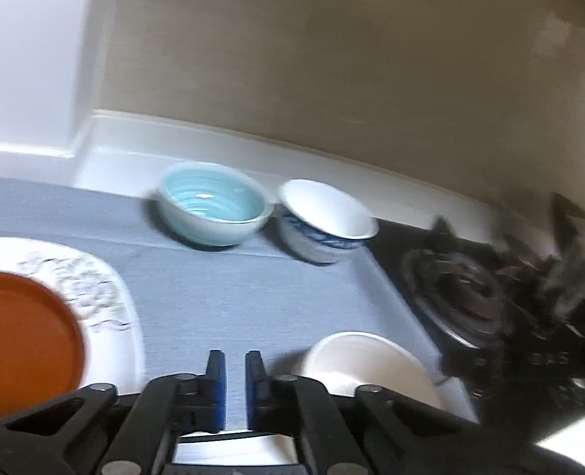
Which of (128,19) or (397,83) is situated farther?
(397,83)

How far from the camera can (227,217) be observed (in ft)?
1.445

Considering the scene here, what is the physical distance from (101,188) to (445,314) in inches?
17.43

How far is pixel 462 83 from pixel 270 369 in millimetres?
584

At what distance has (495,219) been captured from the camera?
0.816m

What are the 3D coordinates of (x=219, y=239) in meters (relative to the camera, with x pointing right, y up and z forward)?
(-0.071, -0.001, 0.373)

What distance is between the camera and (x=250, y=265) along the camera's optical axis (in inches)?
15.45

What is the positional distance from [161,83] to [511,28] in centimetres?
61.5

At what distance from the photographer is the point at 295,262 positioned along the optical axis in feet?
1.385

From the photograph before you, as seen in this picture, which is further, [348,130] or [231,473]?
[348,130]

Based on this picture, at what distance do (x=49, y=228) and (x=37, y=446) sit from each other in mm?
322

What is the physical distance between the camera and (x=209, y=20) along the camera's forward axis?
1.471 ft

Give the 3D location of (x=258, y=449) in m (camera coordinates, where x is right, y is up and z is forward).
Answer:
(-0.019, -0.142, 0.231)

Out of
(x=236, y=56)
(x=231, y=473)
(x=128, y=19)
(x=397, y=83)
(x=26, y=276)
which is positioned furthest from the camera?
(x=397, y=83)

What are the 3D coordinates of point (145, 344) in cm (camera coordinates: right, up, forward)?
(-11.0, -8.0, 26.9)

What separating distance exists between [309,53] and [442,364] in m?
0.437

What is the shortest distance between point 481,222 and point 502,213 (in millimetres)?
90

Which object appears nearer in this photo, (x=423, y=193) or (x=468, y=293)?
(x=468, y=293)

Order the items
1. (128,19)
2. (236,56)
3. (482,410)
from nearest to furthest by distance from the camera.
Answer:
(482,410) → (128,19) → (236,56)

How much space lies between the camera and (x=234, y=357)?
29.3 centimetres

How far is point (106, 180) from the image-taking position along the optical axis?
0.432 metres

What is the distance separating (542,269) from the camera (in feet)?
2.070

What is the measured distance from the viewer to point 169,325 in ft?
0.963
